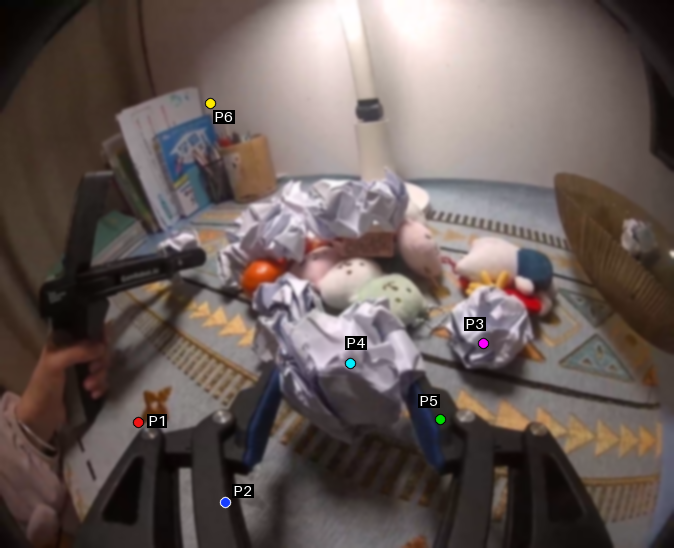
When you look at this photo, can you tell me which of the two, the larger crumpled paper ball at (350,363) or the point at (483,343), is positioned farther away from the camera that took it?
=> the point at (483,343)
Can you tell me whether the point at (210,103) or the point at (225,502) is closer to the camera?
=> the point at (225,502)
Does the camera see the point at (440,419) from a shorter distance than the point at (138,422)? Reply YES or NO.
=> YES
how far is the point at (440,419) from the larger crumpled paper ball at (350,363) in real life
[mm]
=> 39 mm
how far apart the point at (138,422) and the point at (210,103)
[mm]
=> 667 mm
